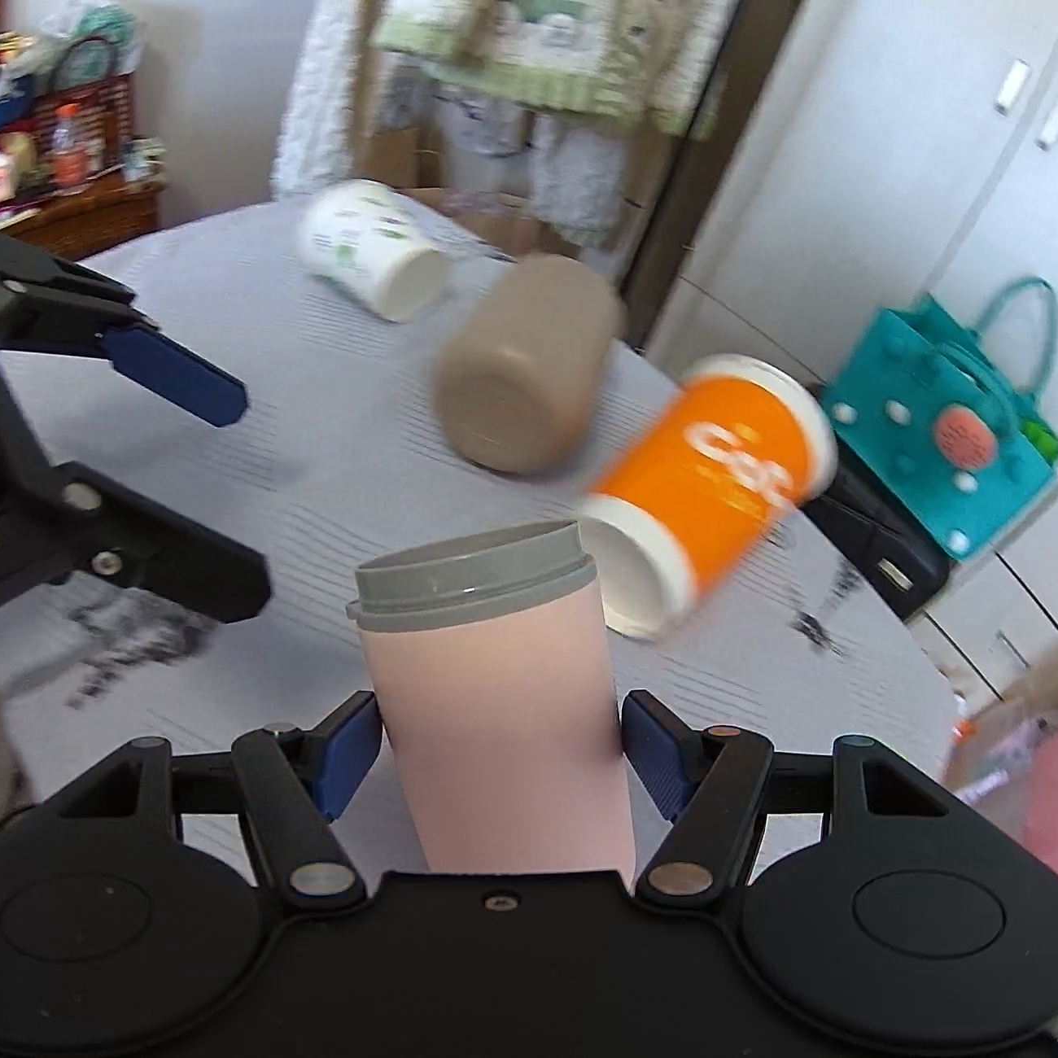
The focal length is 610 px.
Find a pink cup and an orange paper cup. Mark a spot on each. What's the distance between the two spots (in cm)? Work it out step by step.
Pink cup: at (484, 644), depth ≈ 11.6 cm
Orange paper cup: at (742, 449), depth ≈ 23.9 cm
Offset in the image plane ≈ 12.4 cm
Depth offset = 23.9 − 11.6 = 12.3 cm
Total distance = √(offset in the image plane² + depth offset²) = √(12.4² + 12.3²) = 17.5 cm
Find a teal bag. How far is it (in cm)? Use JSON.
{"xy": [919, 391], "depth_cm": 56.2}
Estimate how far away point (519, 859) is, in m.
0.12
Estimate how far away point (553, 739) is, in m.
0.12
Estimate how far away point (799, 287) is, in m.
0.77
